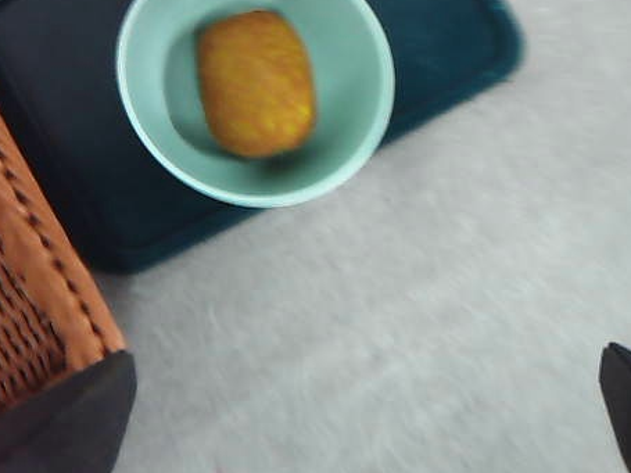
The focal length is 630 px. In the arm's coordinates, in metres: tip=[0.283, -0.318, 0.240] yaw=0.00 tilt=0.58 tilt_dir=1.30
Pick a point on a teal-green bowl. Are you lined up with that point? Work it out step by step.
Teal-green bowl: pixel (365, 67)
Spot straight below the gripper: (302, 350)
Gap right in the image ≈ 0.026 m
Gap up in the image ≈ 0.137 m
Image right, in the arm's axes = (cos(yaw), sin(yaw)) = (cos(0.00), sin(0.00)) = (1.000, 0.000)
Image up, in the arm's axes = (-sin(yaw), cos(yaw)) = (0.000, 1.000)
Move = gap right × image right + gap up × image up = 0.026 × (1.000, 0.000) + 0.137 × (0.000, 1.000) = (0.026, 0.137) m
Target = tip + move = (0.283, -0.318) + (0.026, 0.137) = (0.309, -0.181) m
Distance to move = √(0.026² + 0.137²) = 0.139 m
Lined up (within 0.02 m)? 0.139 ≥ 0.02, so no
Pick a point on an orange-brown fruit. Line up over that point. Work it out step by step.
Orange-brown fruit: pixel (257, 83)
Spot straight below the gripper: (302, 350)
Gap right in the image ≈ -0.027 m
Gap up in the image ≈ 0.124 m
Image right, in the arm's axes = (cos(yaw), sin(yaw)) = (cos(0.00), sin(0.00)) = (1.000, 0.000)
Image up, in the arm's axes = (-sin(yaw), cos(yaw)) = (0.000, 1.000)
Move = gap right × image right + gap up × image up = -0.027 × (1.000, 0.000) + 0.124 × (0.000, 1.000) = (-0.027, 0.124) m
Target = tip + move = (0.283, -0.318) + (-0.027, 0.124) = (0.256, -0.194) m
Distance to move = √((-0.027)² + 0.124²) = 0.127 m
Lined up already (within 0.02 m)? 0.127 ≥ 0.02, so no
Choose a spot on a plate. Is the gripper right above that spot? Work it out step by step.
Plate: pixel (458, 4)
Spot straight below the gripper: (302, 350)
Gap right in the image ≈ 0.088 m
Gap up in the image ≈ 0.199 m
Image right, in the arm's axes = (cos(yaw), sin(yaw)) = (cos(0.00), sin(0.00)) = (1.000, 0.000)
Image up, in the arm's axes = (-sin(yaw), cos(yaw)) = (0.000, 1.000)
Move = gap right × image right + gap up × image up = 0.088 × (1.000, 0.000) + 0.199 × (0.000, 1.000) = (0.088, 0.199) m
Target = tip + move = (0.283, -0.318) + (0.088, 0.199) = (0.371, -0.119) m
Distance to move = √(0.088² + 0.199²) = 0.218 m
Lined up (within 0.02 m)? 0.218 ≥ 0.02, so no
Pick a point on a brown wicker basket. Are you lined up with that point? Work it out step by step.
Brown wicker basket: pixel (0, 254)
Spot straight below the gripper: (302, 350)
Gap right in the image ≈ -0.144 m
Gap up in the image ≈ 0.046 m
Image right, in the arm's axes = (cos(yaw), sin(yaw)) = (cos(0.00), sin(0.00)) = (1.000, 0.000)
Image up, in the arm's axes = (-sin(yaw), cos(yaw)) = (0.000, 1.000)
Move = gap right × image right + gap up × image up = -0.144 × (1.000, 0.000) + 0.046 × (0.000, 1.000) = (-0.144, 0.046) m
Target = tip + move = (0.283, -0.318) + (-0.144, 0.046) = (0.139, -0.272) m
Distance to move = √((-0.144)² + 0.046²) = 0.151 m
Lined up (within 0.02 m)? 0.151 ≥ 0.02, so no
